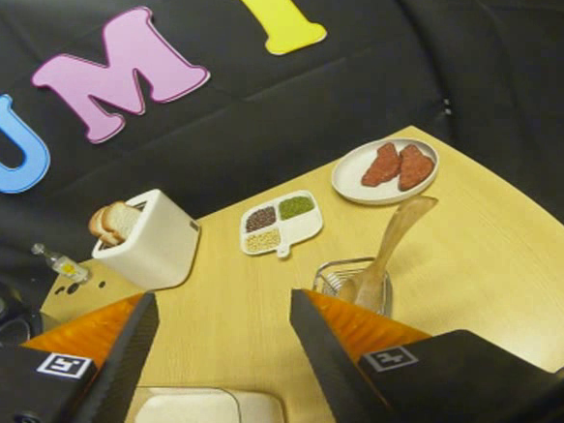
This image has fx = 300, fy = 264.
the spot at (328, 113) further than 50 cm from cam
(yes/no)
yes
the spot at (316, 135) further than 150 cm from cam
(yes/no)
no
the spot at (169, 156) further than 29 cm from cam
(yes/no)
yes
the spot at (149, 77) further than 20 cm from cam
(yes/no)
yes
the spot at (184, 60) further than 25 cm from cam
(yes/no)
yes
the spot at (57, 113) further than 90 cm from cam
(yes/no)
no
